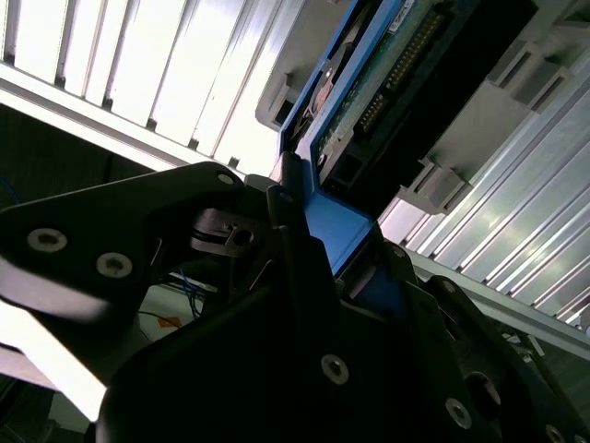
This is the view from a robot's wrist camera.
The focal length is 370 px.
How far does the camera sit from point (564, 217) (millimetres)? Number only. 374
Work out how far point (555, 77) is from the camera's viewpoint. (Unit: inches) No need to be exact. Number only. 11
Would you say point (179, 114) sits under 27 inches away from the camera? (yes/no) Yes.
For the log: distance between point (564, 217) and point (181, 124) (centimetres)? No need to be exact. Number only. 39
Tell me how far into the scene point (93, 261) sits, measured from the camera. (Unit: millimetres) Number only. 67
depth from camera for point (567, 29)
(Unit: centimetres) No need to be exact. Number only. 27
